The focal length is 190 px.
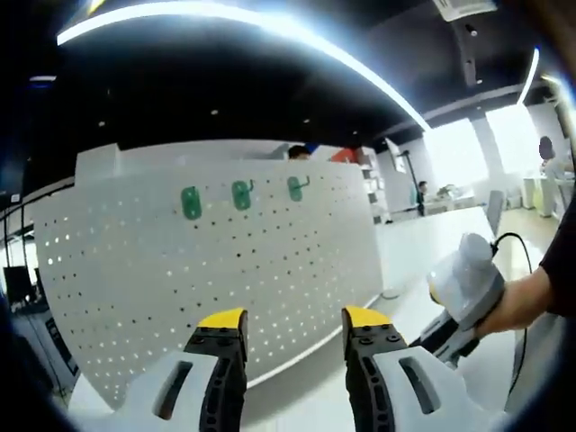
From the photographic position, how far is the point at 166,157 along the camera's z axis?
7.234ft

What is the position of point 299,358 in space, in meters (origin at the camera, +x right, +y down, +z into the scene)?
(0.014, 0.263, 0.295)

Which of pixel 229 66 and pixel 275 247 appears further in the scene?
pixel 229 66

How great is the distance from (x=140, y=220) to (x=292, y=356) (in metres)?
0.34

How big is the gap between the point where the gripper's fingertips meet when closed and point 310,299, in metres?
0.23

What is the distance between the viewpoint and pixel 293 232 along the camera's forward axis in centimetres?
32.8

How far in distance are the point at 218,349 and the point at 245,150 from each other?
125.63 inches

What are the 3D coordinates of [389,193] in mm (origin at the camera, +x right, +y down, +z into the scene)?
(2536, -690, 4500)

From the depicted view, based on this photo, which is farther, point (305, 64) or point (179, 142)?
point (179, 142)

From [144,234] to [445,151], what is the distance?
17.693 ft

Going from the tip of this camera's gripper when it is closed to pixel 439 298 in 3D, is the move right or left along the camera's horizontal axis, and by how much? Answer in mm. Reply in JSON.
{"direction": "right", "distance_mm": 141}

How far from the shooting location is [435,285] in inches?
5.36

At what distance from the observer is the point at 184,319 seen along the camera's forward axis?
8.03 inches

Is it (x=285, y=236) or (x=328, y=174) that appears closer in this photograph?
(x=285, y=236)

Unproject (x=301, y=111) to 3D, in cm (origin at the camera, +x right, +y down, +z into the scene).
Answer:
(17.0, -183.2, 283.9)

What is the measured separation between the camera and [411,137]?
157.62 inches

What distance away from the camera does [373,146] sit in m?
4.38

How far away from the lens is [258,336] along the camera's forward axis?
26.2cm

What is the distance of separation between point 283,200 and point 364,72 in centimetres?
249.1

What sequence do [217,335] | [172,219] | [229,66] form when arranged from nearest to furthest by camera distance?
[217,335], [172,219], [229,66]

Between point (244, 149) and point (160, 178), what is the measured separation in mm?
2987

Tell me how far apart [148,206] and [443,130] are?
5556 millimetres

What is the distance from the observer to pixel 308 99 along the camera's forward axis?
8.516ft

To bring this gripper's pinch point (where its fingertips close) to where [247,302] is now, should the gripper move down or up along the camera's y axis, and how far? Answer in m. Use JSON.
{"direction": "down", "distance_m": 0.073}

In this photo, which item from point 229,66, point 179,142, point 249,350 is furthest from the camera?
point 179,142

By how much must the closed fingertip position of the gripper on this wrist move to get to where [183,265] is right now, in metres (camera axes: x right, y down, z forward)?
(-0.140, 0.009, 0.094)

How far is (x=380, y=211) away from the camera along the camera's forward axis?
3.91 m
